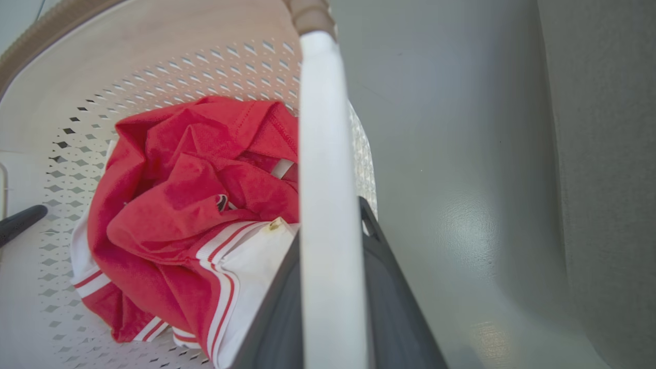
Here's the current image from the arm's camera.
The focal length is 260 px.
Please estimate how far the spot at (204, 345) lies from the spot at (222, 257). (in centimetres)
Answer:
6.6 cm
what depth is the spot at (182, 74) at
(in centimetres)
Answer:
15.1 cm
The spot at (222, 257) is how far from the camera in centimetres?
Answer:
15.0 cm
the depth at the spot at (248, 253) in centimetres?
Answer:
15.2 cm
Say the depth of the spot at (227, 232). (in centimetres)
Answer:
15.7 cm
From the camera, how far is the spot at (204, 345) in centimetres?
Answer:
16.2 cm
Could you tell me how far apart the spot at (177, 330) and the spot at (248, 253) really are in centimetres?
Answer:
9.2 cm
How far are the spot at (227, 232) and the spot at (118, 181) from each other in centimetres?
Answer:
8.4 cm
